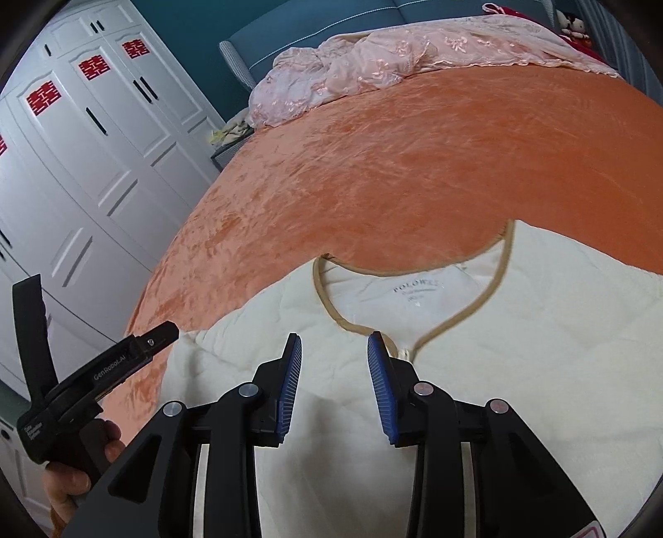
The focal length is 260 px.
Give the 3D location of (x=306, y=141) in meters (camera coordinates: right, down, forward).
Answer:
(-0.066, -0.351, 0.592)

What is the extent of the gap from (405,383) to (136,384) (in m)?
0.452

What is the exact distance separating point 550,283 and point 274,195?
441mm

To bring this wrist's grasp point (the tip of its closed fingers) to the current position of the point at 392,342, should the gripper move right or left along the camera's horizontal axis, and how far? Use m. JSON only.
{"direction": "right", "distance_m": 0.041}

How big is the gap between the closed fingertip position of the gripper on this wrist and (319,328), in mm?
74

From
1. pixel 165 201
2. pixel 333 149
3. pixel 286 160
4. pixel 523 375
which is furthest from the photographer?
pixel 165 201

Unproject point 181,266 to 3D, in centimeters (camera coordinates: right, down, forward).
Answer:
(-31.5, -2.4, 47.3)

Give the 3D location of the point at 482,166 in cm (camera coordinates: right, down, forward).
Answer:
(18.7, -13.8, 25.6)

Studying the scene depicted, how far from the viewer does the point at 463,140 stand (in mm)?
305

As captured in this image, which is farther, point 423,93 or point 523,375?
point 423,93

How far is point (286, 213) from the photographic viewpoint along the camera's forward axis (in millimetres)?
388

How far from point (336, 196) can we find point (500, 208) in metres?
0.221

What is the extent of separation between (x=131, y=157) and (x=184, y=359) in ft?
4.367

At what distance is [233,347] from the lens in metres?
0.224

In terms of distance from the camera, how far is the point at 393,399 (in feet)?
0.245

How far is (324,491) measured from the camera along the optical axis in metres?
0.124

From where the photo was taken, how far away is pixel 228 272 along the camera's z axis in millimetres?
366

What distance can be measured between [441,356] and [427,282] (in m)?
0.063

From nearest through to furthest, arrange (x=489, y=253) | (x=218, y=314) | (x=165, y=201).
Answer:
(x=489, y=253) → (x=218, y=314) → (x=165, y=201)

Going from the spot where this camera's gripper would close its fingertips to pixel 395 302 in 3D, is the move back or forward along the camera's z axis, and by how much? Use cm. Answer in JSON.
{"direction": "forward", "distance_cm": 6.3}

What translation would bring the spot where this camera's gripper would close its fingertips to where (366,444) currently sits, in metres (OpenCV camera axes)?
(0.020, 0.067, 0.006)

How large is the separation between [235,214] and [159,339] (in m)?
0.375

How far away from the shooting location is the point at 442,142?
1.062 ft

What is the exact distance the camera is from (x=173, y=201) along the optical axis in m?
1.185

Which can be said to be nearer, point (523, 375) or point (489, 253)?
point (523, 375)

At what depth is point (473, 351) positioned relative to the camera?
13.8 cm
